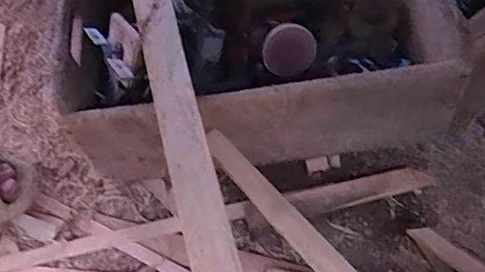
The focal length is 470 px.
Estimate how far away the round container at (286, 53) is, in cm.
77.9
